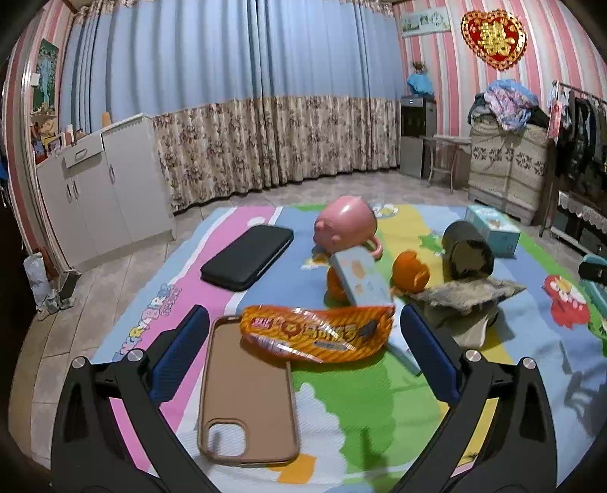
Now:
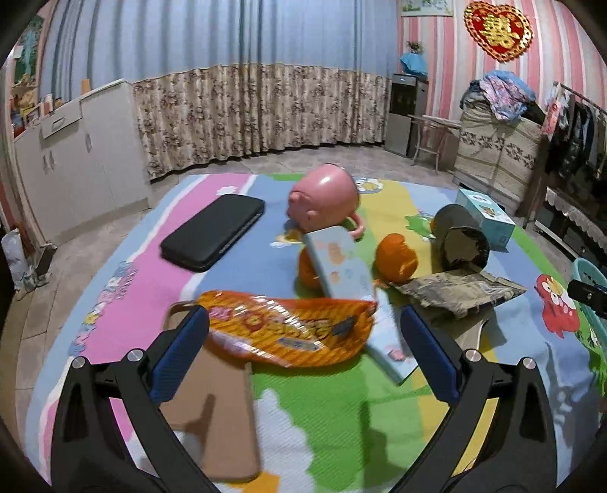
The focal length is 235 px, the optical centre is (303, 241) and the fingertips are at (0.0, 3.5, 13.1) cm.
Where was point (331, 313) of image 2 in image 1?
[356, 318]
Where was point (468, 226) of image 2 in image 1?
[472, 239]
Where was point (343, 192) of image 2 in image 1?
[362, 219]
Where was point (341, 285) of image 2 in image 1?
[364, 295]
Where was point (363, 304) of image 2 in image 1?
[382, 309]
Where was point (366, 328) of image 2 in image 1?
[387, 327]
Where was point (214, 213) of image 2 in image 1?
[247, 242]
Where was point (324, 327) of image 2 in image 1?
[351, 330]
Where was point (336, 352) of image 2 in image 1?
[362, 351]
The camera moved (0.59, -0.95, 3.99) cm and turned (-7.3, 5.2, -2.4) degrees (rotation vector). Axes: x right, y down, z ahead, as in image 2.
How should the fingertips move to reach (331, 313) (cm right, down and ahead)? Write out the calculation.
Same point in image 1: (356, 318)
Lens distortion: too large to triangulate
Depth by eye ≈ 17.2 cm
Right of the camera ≈ 2.1 cm
Down from the camera ≈ 5.5 cm
From the fingertips = (right, down, depth) − fingertips = (2.1, 5.5, 17.2) − (0.0, 3.5, 13.1) = (2.1, 2.0, 4.1) cm
Between the fingers? no
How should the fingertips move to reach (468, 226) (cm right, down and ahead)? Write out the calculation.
Same point in image 1: (472, 239)
Lens distortion: too large to triangulate
Depth by eye ≈ 20.5 cm
Right of the camera ≈ 17.6 cm
Down from the camera ≈ -1.5 cm
From the fingertips = (right, down, depth) − fingertips = (17.6, -1.5, 20.5) − (0.0, 3.5, 13.1) = (17.6, -5.0, 7.4) cm
Between the fingers? no
